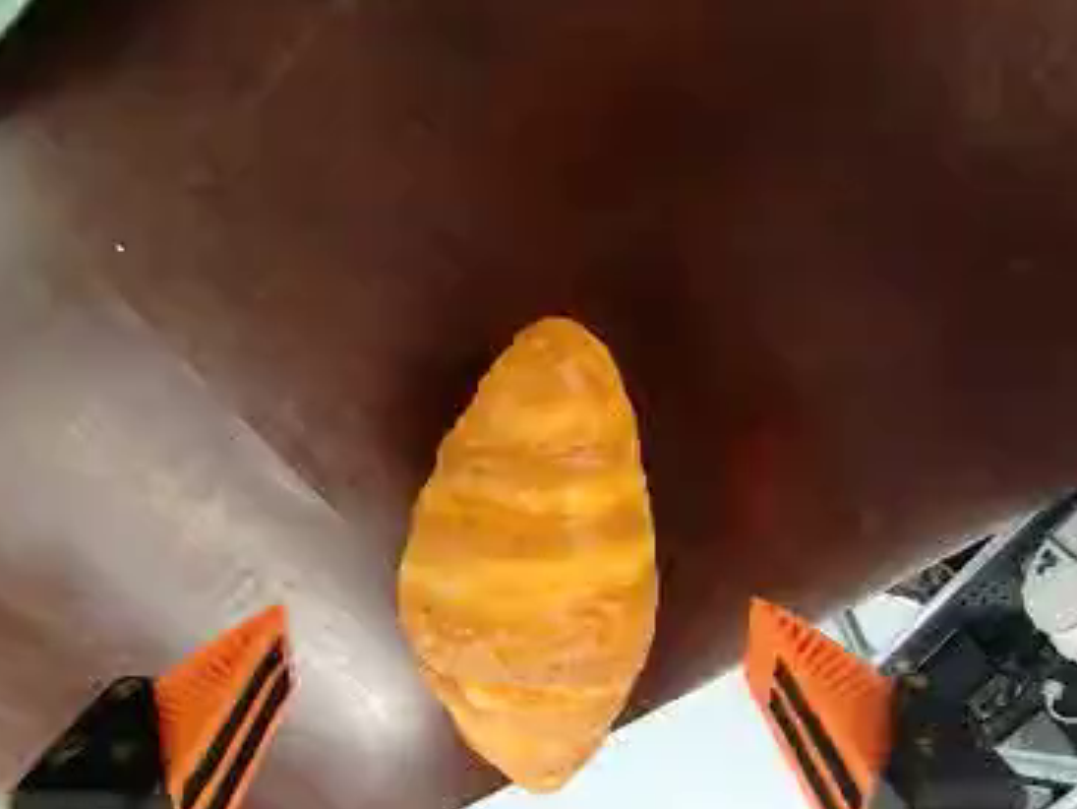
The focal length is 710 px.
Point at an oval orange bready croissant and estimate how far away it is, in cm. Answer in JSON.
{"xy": [526, 574], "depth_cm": 16.4}
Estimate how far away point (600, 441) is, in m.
0.16
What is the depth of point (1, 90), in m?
0.17
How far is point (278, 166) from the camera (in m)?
0.17
